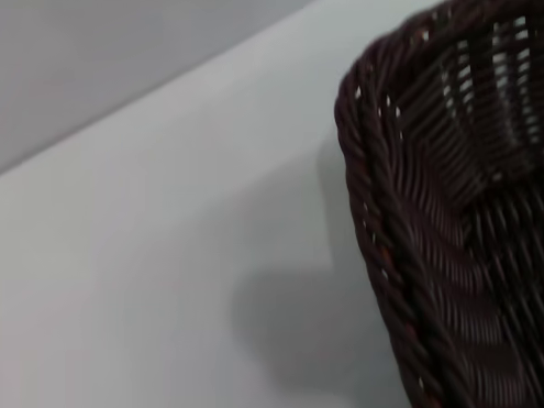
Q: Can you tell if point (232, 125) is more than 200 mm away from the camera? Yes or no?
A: yes
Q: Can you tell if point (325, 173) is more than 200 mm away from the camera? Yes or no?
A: yes
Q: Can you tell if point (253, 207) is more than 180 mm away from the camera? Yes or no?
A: yes
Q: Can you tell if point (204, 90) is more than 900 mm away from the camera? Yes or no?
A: no
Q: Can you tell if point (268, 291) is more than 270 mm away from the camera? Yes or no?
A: yes
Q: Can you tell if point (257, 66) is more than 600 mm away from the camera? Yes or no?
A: no
